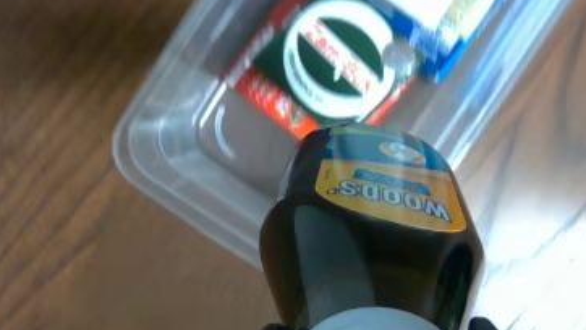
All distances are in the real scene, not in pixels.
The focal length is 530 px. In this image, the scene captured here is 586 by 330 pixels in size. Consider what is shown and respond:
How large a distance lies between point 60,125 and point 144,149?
0.126 metres

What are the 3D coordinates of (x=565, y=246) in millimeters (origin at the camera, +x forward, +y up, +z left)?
(327, -54, -180)

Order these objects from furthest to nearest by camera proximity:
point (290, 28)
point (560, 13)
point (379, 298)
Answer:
point (560, 13) → point (290, 28) → point (379, 298)

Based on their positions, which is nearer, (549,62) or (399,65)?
(399,65)

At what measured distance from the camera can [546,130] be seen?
32.1 centimetres

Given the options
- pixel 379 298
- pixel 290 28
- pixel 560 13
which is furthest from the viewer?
pixel 560 13

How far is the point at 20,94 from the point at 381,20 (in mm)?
223

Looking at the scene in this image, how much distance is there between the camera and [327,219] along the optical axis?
102 mm

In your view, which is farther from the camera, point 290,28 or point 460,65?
point 460,65

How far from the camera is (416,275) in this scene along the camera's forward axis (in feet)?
0.302

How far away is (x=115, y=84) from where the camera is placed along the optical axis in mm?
335

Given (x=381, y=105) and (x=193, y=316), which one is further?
(x=193, y=316)

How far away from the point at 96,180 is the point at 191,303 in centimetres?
9.7

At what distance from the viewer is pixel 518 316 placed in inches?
13.09

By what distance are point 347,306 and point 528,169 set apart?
0.915ft

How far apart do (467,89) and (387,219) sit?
24.6 cm

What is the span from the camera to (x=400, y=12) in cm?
26.9

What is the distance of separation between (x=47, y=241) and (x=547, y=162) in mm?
320

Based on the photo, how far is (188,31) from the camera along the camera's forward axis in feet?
0.762

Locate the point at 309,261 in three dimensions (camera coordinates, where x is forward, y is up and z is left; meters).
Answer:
(0.098, -0.018, -0.003)

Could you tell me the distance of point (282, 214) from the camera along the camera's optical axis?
0.367ft

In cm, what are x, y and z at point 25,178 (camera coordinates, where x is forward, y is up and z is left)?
(34.3, -0.8, 16.1)

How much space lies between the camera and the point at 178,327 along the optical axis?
0.346m
